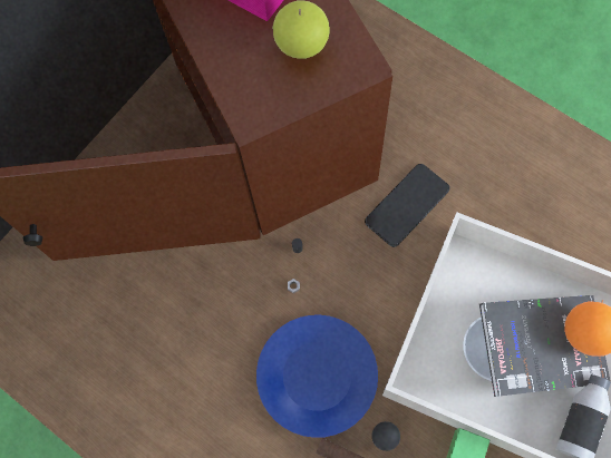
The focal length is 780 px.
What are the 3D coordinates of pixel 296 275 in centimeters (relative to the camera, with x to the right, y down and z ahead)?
(-1.6, 7.7, 127.0)

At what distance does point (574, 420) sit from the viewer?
113.1cm

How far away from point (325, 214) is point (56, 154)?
461 mm

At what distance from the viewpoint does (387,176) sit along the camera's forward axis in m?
1.32

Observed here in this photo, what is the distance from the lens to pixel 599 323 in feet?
3.64

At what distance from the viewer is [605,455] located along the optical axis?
1160 mm

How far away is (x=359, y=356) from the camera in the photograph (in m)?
1.21

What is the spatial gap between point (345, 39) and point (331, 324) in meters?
0.45

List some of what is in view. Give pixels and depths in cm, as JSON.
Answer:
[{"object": "ball", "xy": [386, 436], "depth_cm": 114.1}, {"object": "book", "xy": [535, 347], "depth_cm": 115.8}, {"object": "bottle", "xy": [585, 420], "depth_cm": 112.3}, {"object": "cube", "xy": [467, 449], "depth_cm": 112.8}]

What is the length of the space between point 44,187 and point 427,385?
2.090 feet

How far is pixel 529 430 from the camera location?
1.18m

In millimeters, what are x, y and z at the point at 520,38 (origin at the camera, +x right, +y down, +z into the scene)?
(589, -523, 2126)

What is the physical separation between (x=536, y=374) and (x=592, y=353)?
0.280 ft

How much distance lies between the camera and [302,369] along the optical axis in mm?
1216

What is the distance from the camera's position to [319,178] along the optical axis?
46.75 inches
